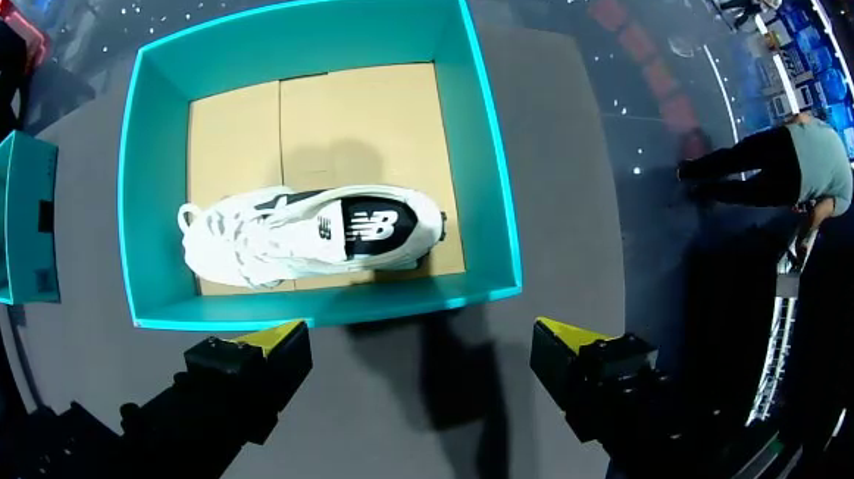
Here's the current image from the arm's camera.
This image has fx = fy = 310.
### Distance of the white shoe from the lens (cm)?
26.2 cm.

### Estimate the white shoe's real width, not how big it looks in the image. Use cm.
7.8 cm.

